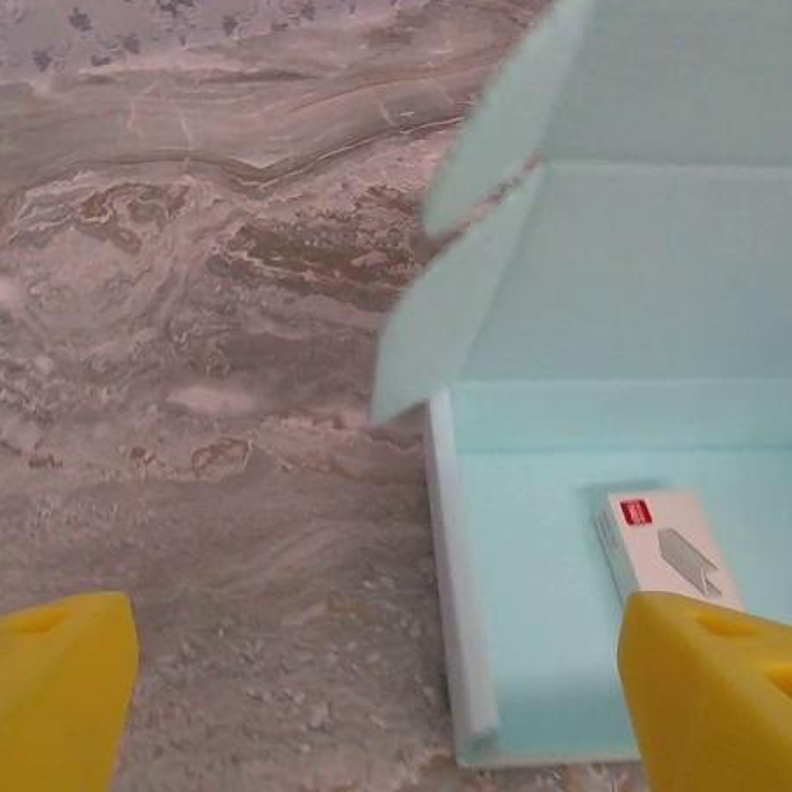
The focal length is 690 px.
Work out how far the gripper fingertips are from the box located at (672, 303). Use m. Leave out the unit. Answer: 0.120
